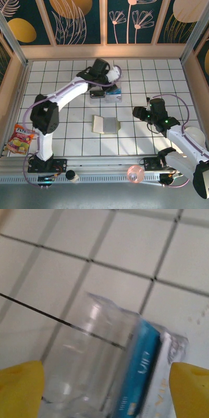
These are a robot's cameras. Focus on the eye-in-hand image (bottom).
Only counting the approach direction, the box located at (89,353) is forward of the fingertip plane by 0.138 m.
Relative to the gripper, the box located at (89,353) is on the left.
